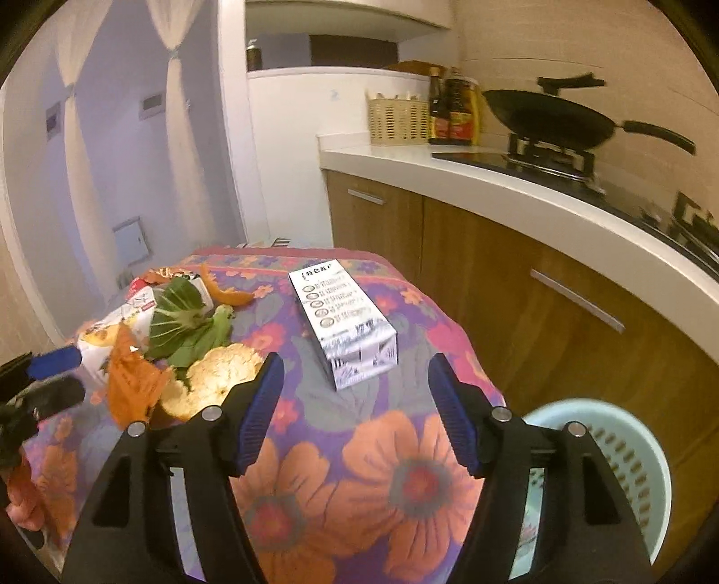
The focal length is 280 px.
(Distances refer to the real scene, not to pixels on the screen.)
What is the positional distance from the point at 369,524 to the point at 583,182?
60.0 centimetres

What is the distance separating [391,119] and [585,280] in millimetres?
659

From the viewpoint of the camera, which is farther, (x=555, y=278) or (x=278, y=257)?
(x=278, y=257)

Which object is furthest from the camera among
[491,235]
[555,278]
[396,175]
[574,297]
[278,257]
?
[396,175]

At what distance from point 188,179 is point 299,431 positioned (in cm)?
98.7

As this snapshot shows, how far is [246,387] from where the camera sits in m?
0.089

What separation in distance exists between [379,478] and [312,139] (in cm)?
76.9

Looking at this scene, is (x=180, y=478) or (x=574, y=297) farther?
(x=574, y=297)

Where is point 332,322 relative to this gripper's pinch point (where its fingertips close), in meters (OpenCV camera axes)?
(-0.021, -0.013, 0.082)

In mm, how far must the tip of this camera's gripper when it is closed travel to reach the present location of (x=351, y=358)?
67

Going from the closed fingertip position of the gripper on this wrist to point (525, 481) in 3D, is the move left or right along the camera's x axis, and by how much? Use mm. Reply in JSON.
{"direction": "right", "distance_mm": 40}

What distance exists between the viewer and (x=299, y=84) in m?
0.573

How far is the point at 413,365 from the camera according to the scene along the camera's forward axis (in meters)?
0.219

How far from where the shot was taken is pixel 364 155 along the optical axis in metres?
0.541

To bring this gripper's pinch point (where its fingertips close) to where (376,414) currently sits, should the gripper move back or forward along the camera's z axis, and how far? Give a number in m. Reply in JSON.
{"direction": "forward", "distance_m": 0.056}

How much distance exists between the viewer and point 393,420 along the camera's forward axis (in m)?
0.179

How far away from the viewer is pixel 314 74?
57.7cm

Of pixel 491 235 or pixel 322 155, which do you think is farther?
pixel 322 155

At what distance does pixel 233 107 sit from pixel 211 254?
1.293 ft

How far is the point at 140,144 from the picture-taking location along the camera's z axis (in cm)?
130.8

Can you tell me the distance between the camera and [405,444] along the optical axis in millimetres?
163

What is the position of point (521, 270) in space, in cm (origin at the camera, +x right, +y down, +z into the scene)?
(22.0, -2.9, 32.9)

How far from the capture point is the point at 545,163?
422mm

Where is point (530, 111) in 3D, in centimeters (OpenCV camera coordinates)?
(32.2, -33.9, 36.3)

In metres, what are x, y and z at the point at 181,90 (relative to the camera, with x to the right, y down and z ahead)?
(-0.618, -0.706, 0.624)

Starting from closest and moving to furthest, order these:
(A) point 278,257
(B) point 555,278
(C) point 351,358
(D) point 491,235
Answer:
(C) point 351,358 < (B) point 555,278 < (D) point 491,235 < (A) point 278,257

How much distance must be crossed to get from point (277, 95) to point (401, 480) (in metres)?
0.792
